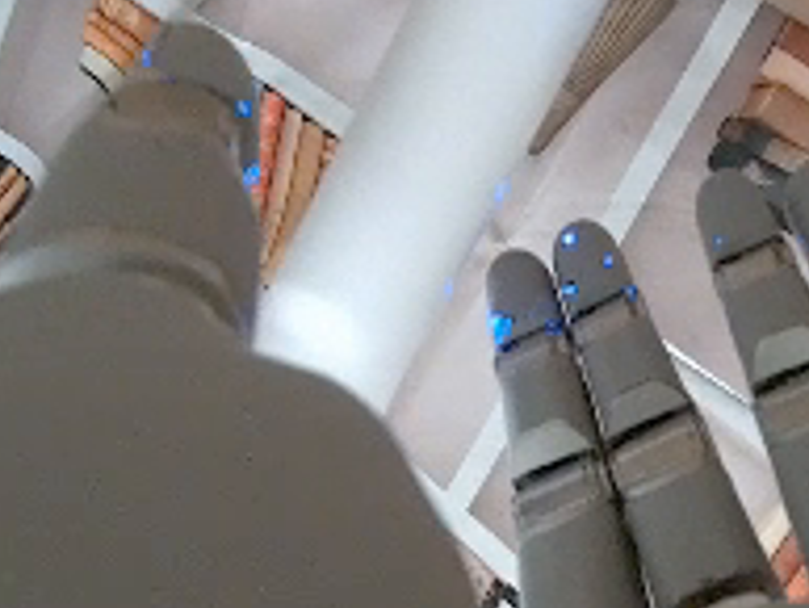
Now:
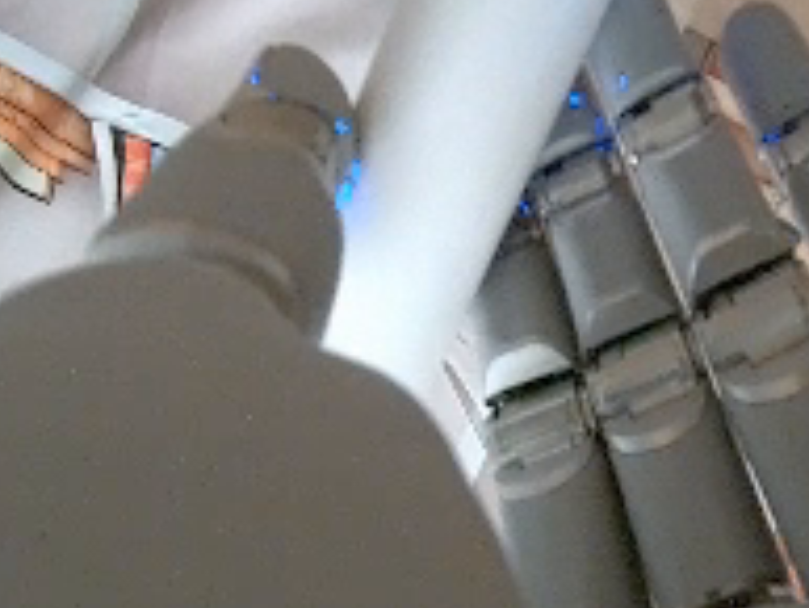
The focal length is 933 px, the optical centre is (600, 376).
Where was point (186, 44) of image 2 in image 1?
out of view
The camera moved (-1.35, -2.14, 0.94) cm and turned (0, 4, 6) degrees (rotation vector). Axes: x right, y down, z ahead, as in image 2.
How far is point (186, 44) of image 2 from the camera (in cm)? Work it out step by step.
Same point in image 1: out of view, so can't triangulate
Depth by eye ≈ 58.9 cm
